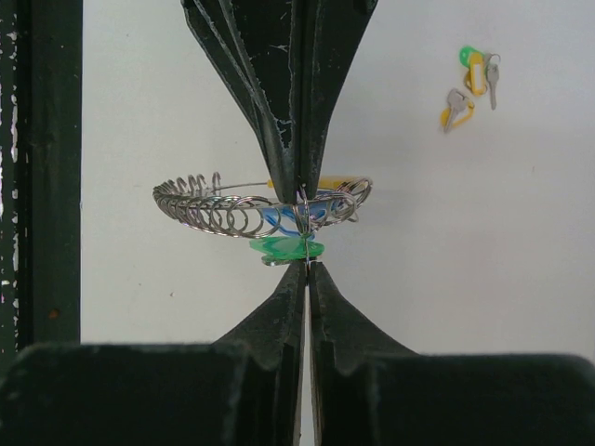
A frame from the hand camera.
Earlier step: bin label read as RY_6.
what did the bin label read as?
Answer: The bin label read as RY_6.
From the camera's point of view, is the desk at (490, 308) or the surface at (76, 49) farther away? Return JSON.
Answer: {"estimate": "desk at (490, 308)"}
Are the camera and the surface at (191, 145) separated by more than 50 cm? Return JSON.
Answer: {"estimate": false}
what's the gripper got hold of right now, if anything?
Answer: It's at a coiled metal wire ring, with the wire between its dark jaw tips.
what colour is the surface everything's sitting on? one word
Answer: White
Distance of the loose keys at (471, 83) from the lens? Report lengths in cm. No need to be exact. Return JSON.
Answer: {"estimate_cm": 46}
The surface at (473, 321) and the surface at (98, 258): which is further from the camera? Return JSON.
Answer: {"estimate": "surface at (473, 321)"}
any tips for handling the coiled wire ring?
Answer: Grip it gently and move it slowly, so the thin wire doesn't bend or snag.
